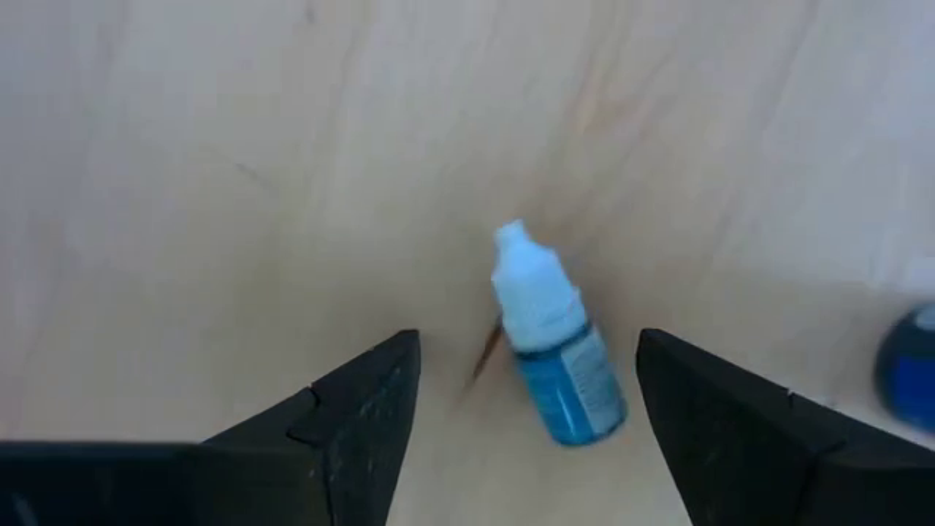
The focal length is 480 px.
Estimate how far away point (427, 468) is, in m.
0.112
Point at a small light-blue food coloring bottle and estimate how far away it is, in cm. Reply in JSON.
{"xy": [558, 355], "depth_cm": 9.7}
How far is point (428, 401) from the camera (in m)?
0.111
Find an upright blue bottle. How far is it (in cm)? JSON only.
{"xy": [909, 367], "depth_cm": 11.4}
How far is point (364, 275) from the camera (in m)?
0.107
